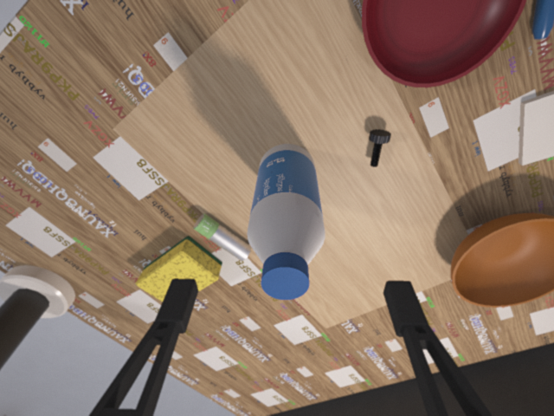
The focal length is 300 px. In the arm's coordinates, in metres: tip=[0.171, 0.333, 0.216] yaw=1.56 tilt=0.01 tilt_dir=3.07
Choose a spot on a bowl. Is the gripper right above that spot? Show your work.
Bowl: at (435, 36)
Going straight down, the gripper lands at: (290, 109)
Error right in the picture ≈ 0.115 m
Error up in the picture ≈ 0.058 m
Picture right, in the arm's axes = (cos(yaw), sin(yaw)) = (cos(1.56), sin(1.56)) = (0.011, 1.000)
Picture up, in the arm's axes = (-sin(yaw), cos(yaw)) = (-1.000, 0.011)
Move = error right × picture right + error up × picture up = 0.115 × (0.011, 1.000) + 0.058 × (-1.000, 0.011) = (-0.057, 0.116) m
New position = tip + move = (0.171, 0.333) + (-0.057, 0.116) = (0.114, 0.449) m
Length of the move = √((-0.057)² + 0.116²) = 0.129 m
Lined up (within 0.02 m)? 0.129 ≥ 0.02, so no
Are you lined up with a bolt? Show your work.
Bolt: at (378, 139)
Going straight down, the gripper lands at: (290, 109)
Error right in the picture ≈ 0.080 m
Error up in the picture ≈ -0.022 m
Picture right, in the arm's axes = (cos(yaw), sin(yaw)) = (cos(1.56), sin(1.56)) = (0.011, 1.000)
Picture up, in the arm's axes = (-sin(yaw), cos(yaw)) = (-1.000, 0.011)
Move = error right × picture right + error up × picture up = 0.080 × (0.011, 1.000) + (-0.022) × (-1.000, 0.011) = (0.023, 0.080) m
New position = tip + move = (0.171, 0.333) + (0.023, 0.080) = (0.194, 0.413) m
Length of the move = √(0.023² + 0.080²) = 0.083 m
Lined up (within 0.02 m)? 0.083 ≥ 0.02, so no
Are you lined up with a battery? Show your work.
Battery: at (222, 237)
Going straight down, the gripper lands at: (290, 109)
Error right in the picture ≈ -0.077 m
Error up in the picture ≈ -0.137 m
Picture right, in the arm's axes = (cos(yaw), sin(yaw)) = (cos(1.56), sin(1.56)) = (0.011, 1.000)
Picture up, in the arm's axes = (-sin(yaw), cos(yaw)) = (-1.000, 0.011)
Move = error right × picture right + error up × picture up = -0.077 × (0.011, 1.000) + (-0.137) × (-1.000, 0.011) = (0.136, -0.079) m
New position = tip + move = (0.171, 0.333) + (0.136, -0.079) = (0.307, 0.254) m
Length of the move = √(0.136² + (-0.079)²) = 0.157 m
Lined up (within 0.02 m)? 0.157 ≥ 0.02, so no
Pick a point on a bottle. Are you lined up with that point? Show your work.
Bottle: at (286, 220)
Going straight down, the gripper lands at: (290, 109)
Error right in the picture ≈ -0.002 m
Error up in the picture ≈ -0.039 m
Picture right, in the arm's axes = (cos(yaw), sin(yaw)) = (cos(1.56), sin(1.56)) = (0.011, 1.000)
Picture up, in the arm's axes = (-sin(yaw), cos(yaw)) = (-1.000, 0.011)
Move = error right × picture right + error up × picture up = -0.002 × (0.011, 1.000) + (-0.039) × (-1.000, 0.011) = (0.039, -0.002) m
New position = tip + move = (0.171, 0.333) + (0.039, -0.002) = (0.210, 0.331) m
Length of the move = √(0.039² + (-0.002)²) = 0.039 m
Lined up (within 0.02 m)? 0.039 ≥ 0.02, so no
